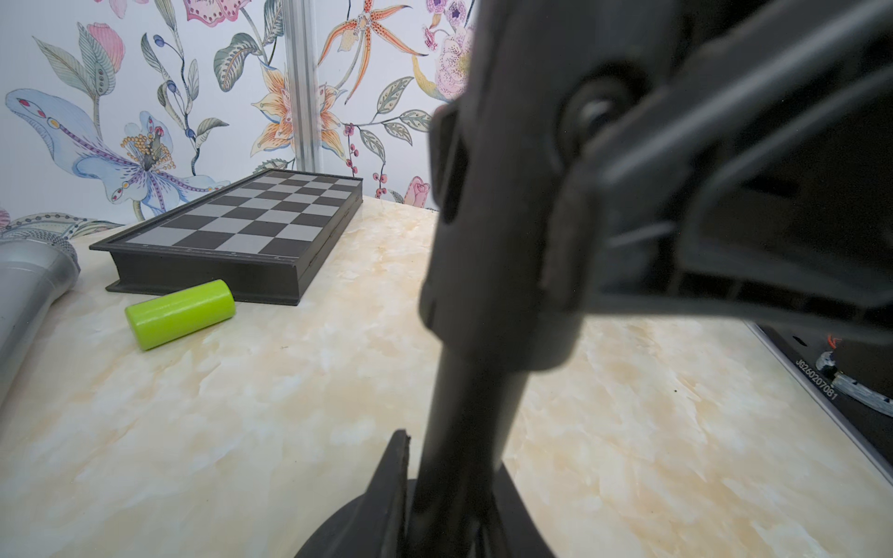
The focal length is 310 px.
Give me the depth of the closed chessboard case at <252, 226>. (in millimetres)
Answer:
317mm
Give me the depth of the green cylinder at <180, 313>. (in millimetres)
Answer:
219mm
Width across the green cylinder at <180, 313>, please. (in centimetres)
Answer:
2.9cm
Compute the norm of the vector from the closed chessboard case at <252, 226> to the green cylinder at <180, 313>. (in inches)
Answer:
4.8in
